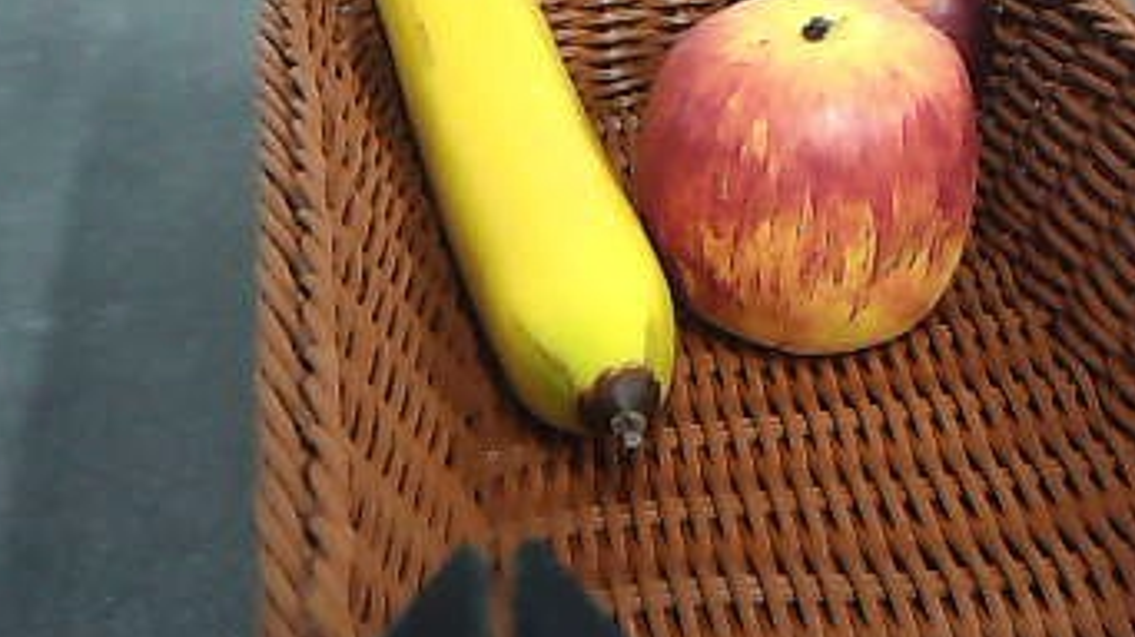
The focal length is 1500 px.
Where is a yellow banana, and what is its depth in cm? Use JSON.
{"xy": [555, 257], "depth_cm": 28.5}
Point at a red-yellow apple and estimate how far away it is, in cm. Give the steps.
Location: (804, 160)
Endpoints: (635, 169), (977, 169)
Size in the image = 977 - 635 = 342 px
Physical size ≈ 6.8 cm
Distance from the camera = focal length × physical size / size in the image = 1500 × 6.8 / 342 = 29.8 cm
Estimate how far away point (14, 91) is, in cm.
46.8
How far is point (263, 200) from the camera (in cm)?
29.1
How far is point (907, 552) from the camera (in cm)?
27.5
